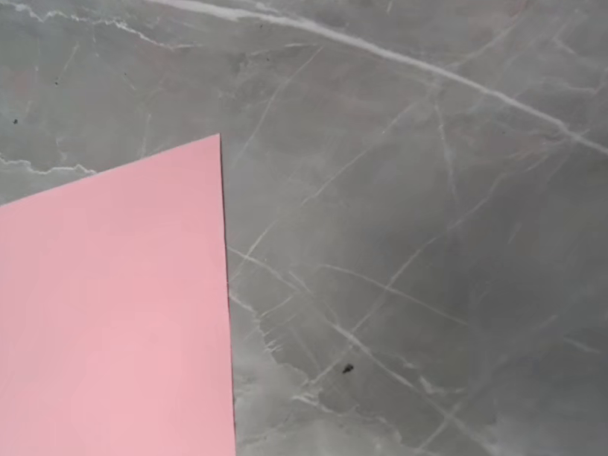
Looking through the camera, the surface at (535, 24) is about 18.2 centimeters away.
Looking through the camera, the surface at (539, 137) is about 17.2 centimeters away.
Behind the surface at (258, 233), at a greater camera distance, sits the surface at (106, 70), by 5.9 centimeters.
